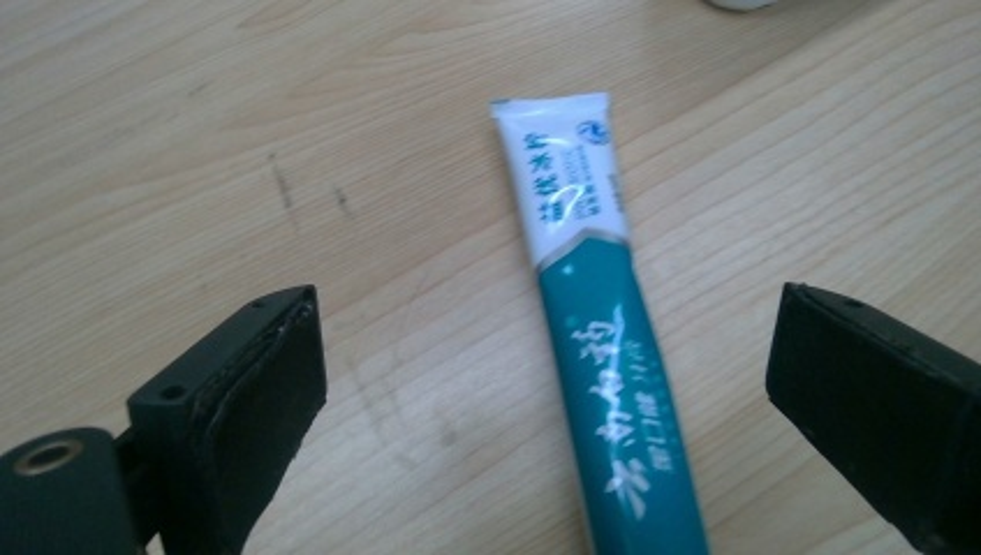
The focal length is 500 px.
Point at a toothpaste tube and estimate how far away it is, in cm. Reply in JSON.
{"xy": [635, 477], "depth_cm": 13.4}
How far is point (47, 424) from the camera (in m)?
0.186
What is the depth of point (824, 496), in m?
0.148
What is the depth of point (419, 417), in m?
0.170
